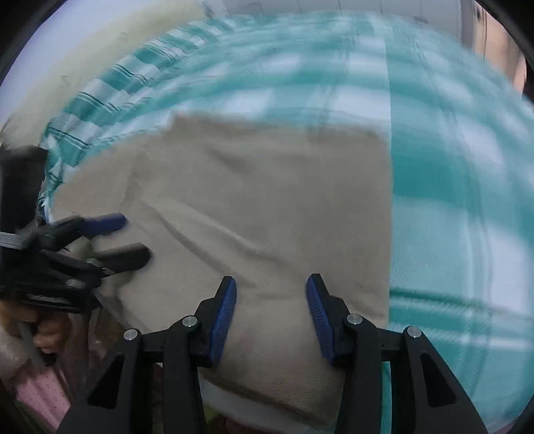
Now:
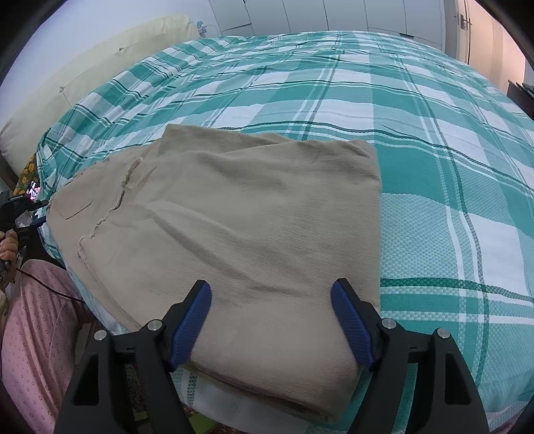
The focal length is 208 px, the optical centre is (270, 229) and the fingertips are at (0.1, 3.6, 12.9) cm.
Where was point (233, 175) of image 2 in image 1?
[239, 166]
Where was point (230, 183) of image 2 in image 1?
[236, 176]
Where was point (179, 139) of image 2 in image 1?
[183, 124]
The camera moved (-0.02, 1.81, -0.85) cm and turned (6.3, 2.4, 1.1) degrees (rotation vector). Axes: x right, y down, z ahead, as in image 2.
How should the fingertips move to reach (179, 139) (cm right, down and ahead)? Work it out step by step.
In image 1: (183, 124)
Lens distortion: too large to triangulate
Estimated depth ≈ 24.6 cm
Right of the camera ≈ -12.6 cm
Down from the camera ≈ -12.5 cm
From the fingertips = (right, down, depth) - fingertips = (-12.6, -12.5, 24.6) - (0.1, 3.6, 12.9) = (-12.7, -16.1, 11.7) cm
Is that point where the fingertips would close? no
